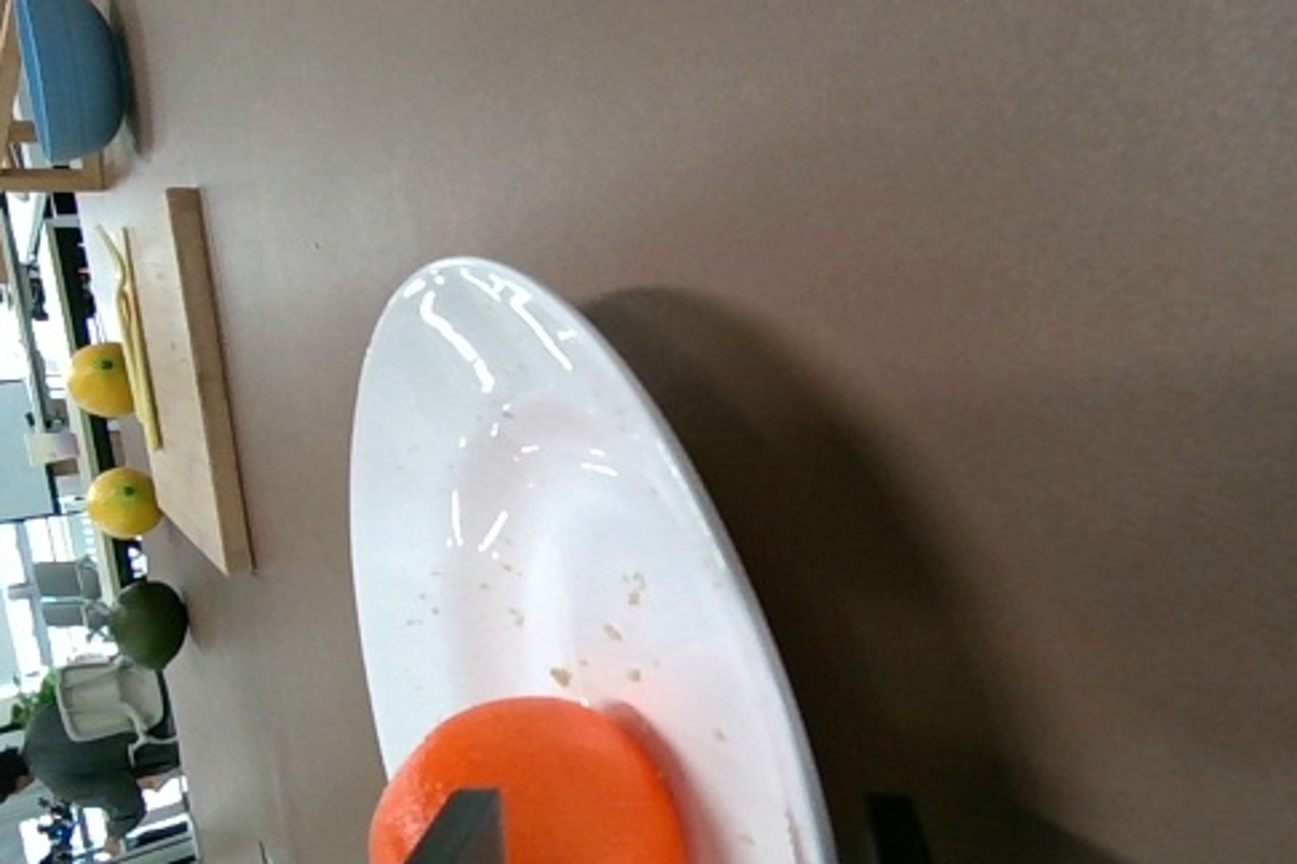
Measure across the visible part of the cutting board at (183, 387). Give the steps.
True size ≈ 21.2 cm
Edge pixels: (162, 231), (207, 554)
Apparent size = √((207 - 162)² + (554 - 231)²) = 326 px
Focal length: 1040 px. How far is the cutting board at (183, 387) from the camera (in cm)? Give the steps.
Depth = focal length · true size / apparent size = 1040 · 21.2 / 326 = 67.6 cm
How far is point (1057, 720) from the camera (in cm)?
14.8
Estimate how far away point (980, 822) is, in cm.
16.3
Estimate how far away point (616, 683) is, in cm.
24.1
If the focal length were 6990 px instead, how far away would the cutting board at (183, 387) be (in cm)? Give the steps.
Depth = focal length · true size / apparent size = 6990 · 21.2 / 326 = 454.6 cm
